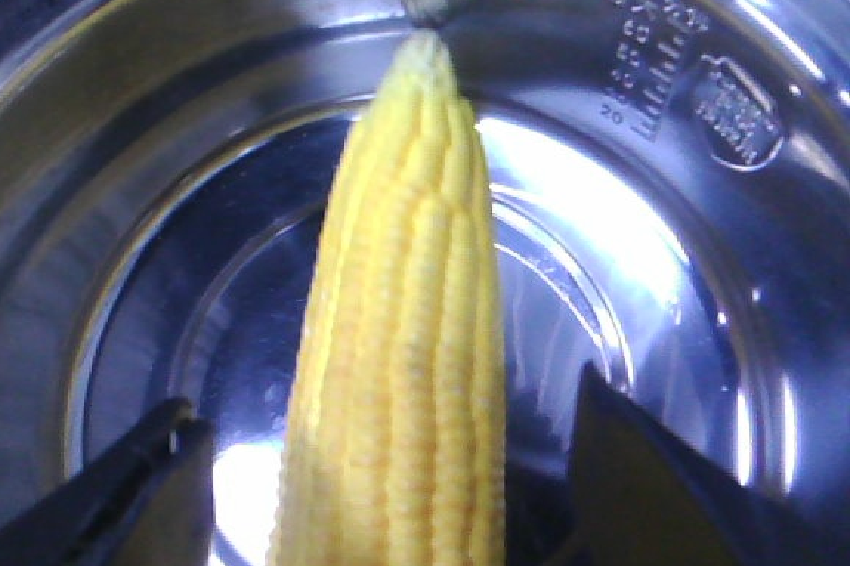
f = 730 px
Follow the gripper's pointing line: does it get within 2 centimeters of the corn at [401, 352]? yes
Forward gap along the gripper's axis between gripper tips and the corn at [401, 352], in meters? 0.014 meters
